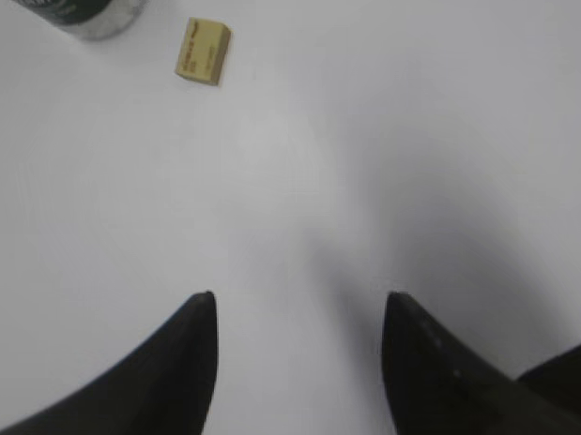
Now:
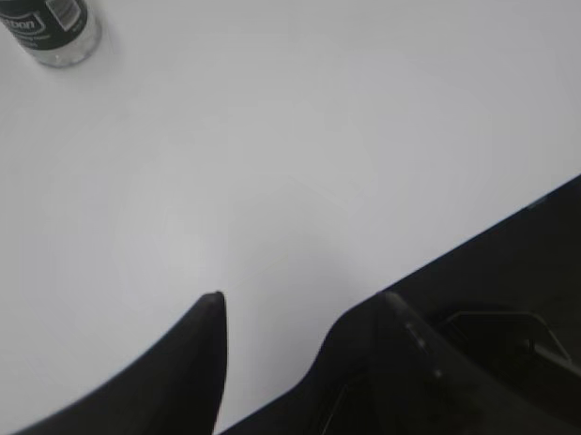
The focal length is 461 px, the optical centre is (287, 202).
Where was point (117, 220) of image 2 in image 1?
[191, 238]
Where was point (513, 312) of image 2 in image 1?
out of view
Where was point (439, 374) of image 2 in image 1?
on the gripper
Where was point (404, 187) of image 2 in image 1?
out of view
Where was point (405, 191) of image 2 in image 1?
out of view
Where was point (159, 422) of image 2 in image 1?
on the gripper
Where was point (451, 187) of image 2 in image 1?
out of view
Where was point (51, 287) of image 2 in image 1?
[119, 325]
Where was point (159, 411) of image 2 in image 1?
on the gripper
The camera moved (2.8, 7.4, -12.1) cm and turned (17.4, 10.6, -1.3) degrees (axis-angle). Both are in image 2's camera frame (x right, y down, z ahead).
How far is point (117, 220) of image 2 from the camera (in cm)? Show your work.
In image 1: (191, 238)
Lens distortion: small
Corrected for the turn = (191, 238) rotated by (-17.4, -10.6, 1.3) degrees = (83, 391)
Parallax in y = 391 - 220 = 171 px
Pixels from centre = 391 - 202 = 189 px
Depth = (focal length * move down - pixels from centre * move ahead) / parallax = (461 * 7.4 - 189 * (-12.1)) / 171 = (3411.4 - (-2286.9)) / 171 = 5698.3 / 171 = 33.3 cm
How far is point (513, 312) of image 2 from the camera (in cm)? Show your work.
In image 1: out of view, so can't triangulate
Depth by eye: about 96.8 cm
